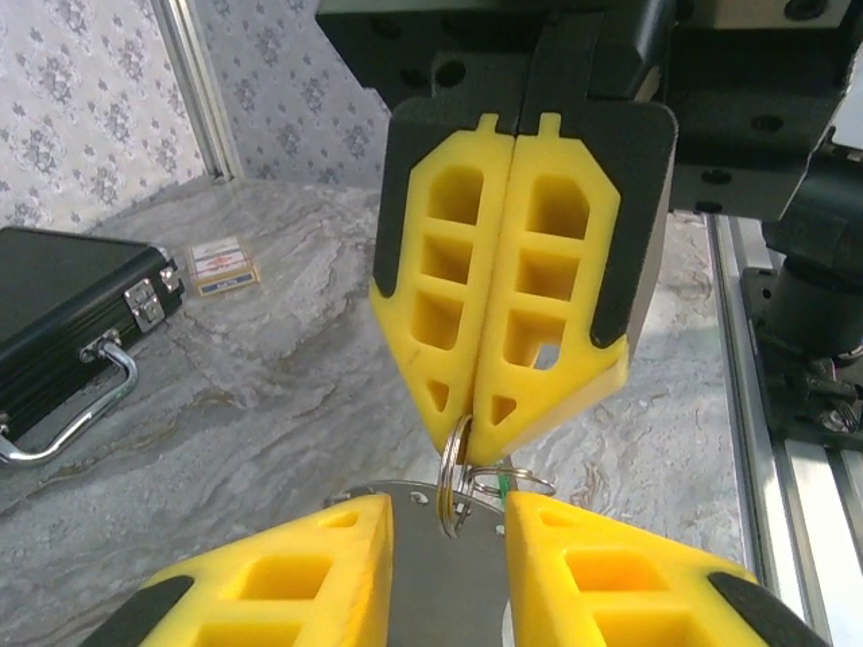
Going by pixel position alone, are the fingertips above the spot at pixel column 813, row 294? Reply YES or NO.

NO

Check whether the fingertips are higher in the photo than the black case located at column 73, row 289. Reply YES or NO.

NO

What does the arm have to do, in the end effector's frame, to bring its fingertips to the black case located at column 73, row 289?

left by 28.8 cm, down by 7.9 cm, forward by 30.7 cm

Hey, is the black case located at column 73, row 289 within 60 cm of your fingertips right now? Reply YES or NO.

YES

